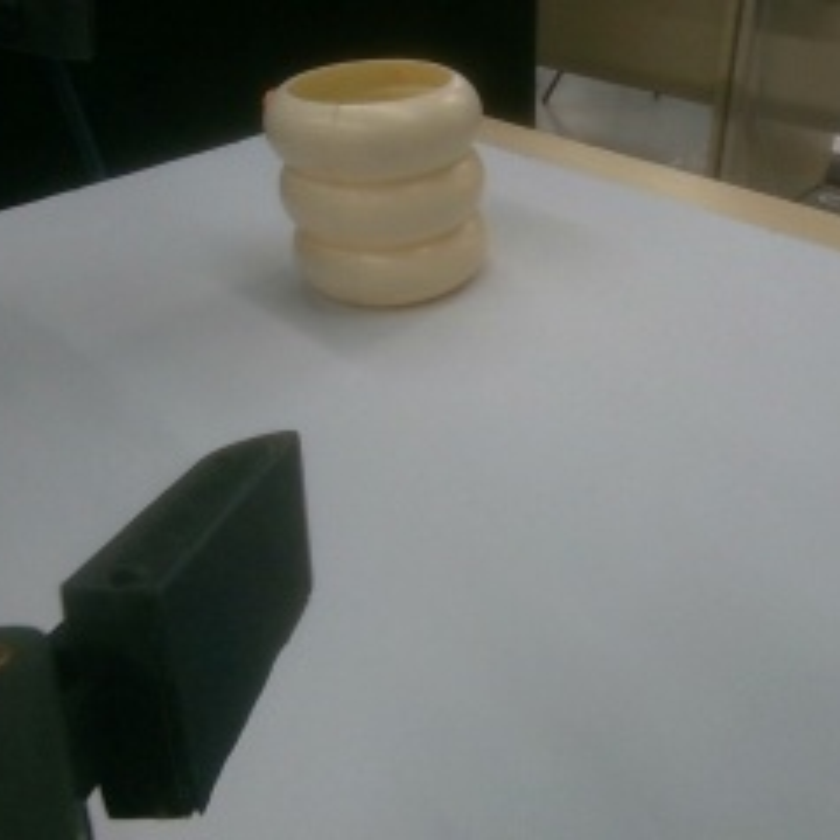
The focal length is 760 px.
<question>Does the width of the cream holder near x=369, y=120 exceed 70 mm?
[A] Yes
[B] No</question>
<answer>A</answer>
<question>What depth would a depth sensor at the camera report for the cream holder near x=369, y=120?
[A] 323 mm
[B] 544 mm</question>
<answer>A</answer>
